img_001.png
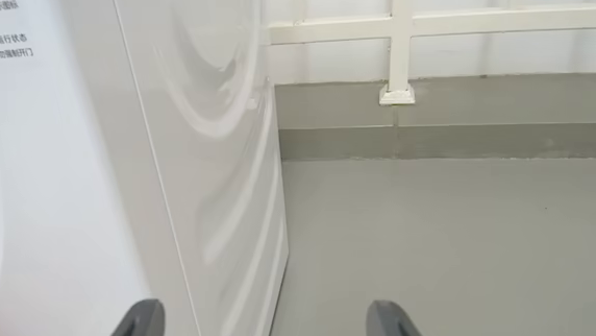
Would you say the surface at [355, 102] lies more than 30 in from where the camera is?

Yes

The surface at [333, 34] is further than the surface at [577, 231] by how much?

~8.2 in

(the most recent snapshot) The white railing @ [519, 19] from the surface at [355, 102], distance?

~12.5 in

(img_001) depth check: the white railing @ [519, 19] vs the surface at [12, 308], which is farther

The white railing @ [519, 19]

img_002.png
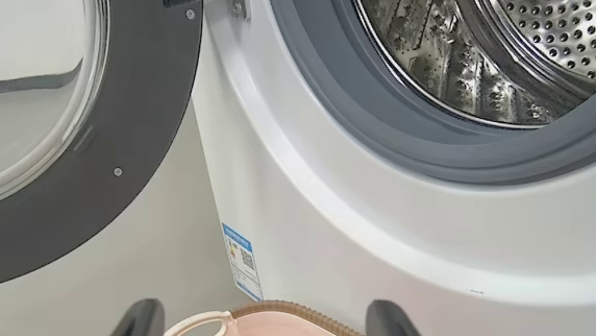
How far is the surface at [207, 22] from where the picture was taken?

~18.4 in

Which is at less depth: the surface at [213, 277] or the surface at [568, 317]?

The surface at [568, 317]

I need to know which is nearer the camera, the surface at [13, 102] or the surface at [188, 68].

The surface at [13, 102]

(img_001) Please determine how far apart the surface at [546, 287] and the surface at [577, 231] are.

~5.8 in

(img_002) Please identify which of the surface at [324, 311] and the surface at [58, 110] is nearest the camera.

The surface at [58, 110]

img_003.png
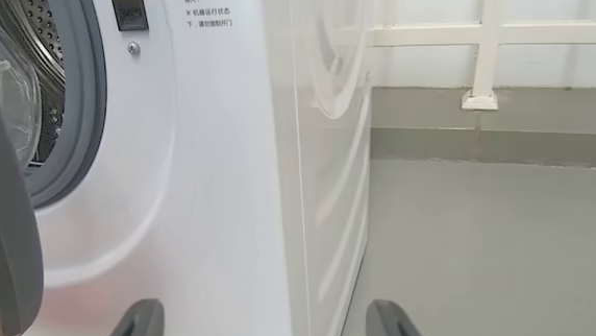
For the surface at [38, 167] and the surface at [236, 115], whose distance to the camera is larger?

The surface at [38, 167]

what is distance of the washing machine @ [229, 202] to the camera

~13.6 in

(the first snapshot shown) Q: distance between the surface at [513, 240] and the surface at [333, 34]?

~18.8 in

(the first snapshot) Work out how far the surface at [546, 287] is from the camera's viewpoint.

~26.3 in

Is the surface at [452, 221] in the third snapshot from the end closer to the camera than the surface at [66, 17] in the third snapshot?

No

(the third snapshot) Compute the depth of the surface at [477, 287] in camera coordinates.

~27.9 in

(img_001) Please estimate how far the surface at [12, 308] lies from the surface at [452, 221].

~25.9 in

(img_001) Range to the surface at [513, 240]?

~30.0 in

